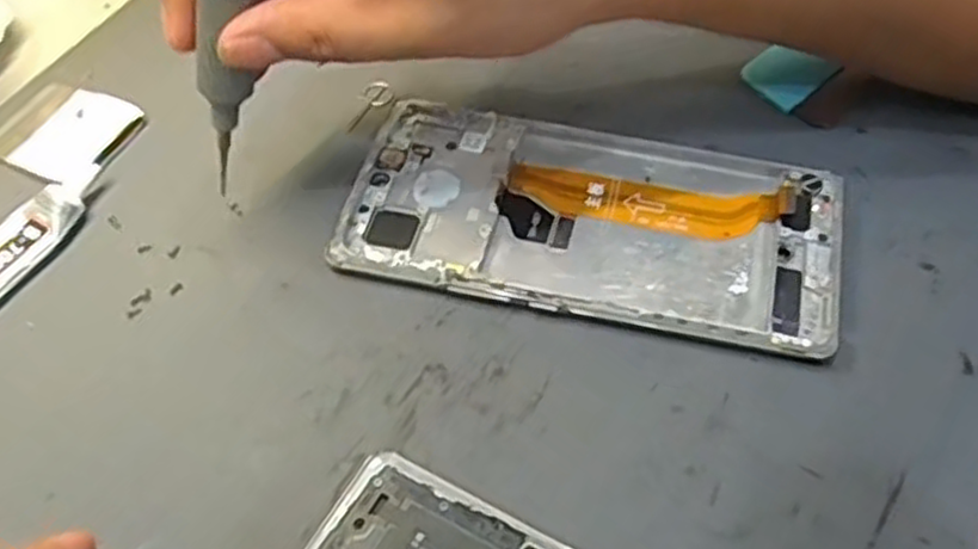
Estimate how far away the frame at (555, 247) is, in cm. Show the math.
Endpoints: (352, 184), (841, 273)
Real size ≈ 16.5 cm
Size in pixels = √((841 - 352)² + (273 - 184)²) = 497 px
Focal length ≈ 840 px
Depth = focal length × real size / size in pixels = 840 × 16.5 / 497 = 27.9 cm
